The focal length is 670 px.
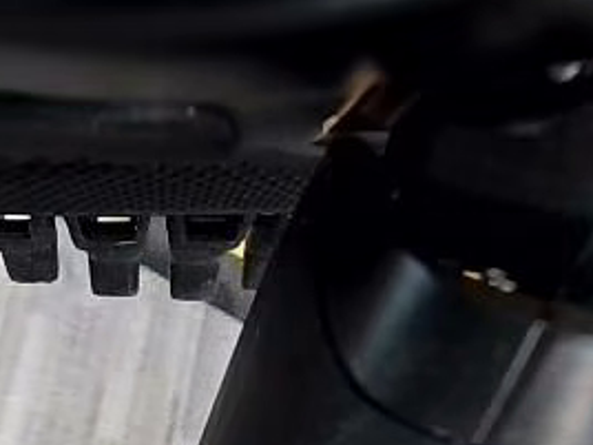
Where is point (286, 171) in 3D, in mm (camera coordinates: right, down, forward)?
(-1, -5, 76)

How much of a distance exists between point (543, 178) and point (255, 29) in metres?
0.03

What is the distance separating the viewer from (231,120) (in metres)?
0.06

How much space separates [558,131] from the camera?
0.06 meters

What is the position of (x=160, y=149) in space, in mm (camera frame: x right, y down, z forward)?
(-13, -7, 64)

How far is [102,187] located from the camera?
0.263 ft

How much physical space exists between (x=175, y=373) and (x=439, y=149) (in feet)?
2.37

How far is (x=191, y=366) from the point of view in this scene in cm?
76.7

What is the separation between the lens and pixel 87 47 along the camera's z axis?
51 mm

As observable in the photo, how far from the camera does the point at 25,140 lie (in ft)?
0.20

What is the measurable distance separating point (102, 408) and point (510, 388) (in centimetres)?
66.4

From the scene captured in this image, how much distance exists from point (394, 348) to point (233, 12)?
0.03 m

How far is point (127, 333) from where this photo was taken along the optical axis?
0.71m

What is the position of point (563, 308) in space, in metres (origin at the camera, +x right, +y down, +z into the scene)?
(0.022, 0.008, 0.060)

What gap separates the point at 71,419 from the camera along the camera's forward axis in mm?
628

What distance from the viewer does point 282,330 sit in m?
0.07

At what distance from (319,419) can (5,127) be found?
4.0cm
